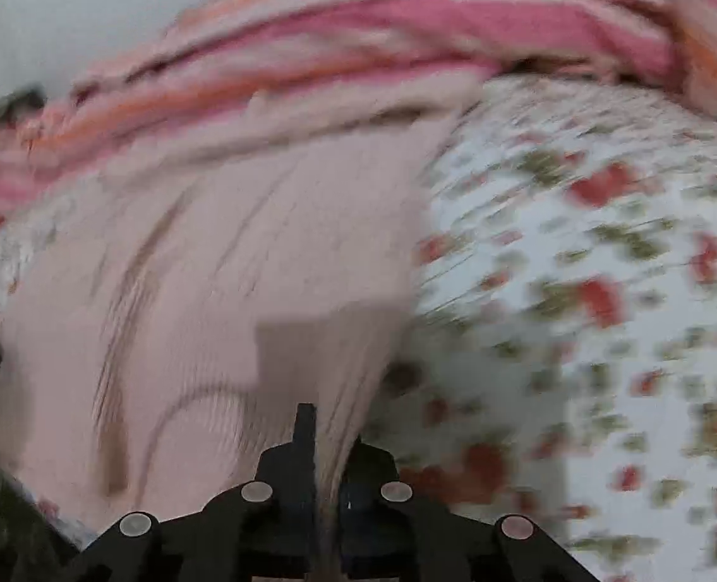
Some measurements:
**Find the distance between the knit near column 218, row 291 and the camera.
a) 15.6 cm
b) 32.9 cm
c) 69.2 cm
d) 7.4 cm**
a

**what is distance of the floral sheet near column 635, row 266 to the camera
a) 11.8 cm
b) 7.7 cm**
a

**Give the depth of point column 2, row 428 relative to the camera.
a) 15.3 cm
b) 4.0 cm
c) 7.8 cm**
a

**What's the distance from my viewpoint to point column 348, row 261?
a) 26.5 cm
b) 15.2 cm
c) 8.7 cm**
b

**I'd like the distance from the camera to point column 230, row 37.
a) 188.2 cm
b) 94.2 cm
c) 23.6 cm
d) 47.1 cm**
d

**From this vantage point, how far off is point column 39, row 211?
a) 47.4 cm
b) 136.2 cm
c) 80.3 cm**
a

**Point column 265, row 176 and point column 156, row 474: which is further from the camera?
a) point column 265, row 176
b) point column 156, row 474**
a

